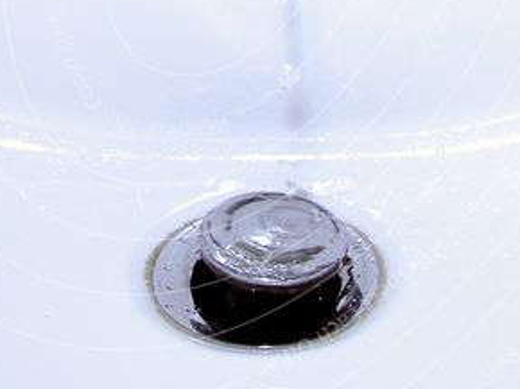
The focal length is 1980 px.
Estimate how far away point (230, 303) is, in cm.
52.1
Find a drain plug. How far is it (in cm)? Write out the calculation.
Pixel: (266, 273)
Edge pixels: (151, 276), (379, 267)
Apparent size = sqrt((379 - 151)^2 + (276 - 267)^2) = 228 px
Physical size: about 6.1 cm
Depth = focal length * physical size / apparent size = 1980 * 6.1 / 228 = 53.0 cm
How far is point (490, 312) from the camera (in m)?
0.51
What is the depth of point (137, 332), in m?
0.52
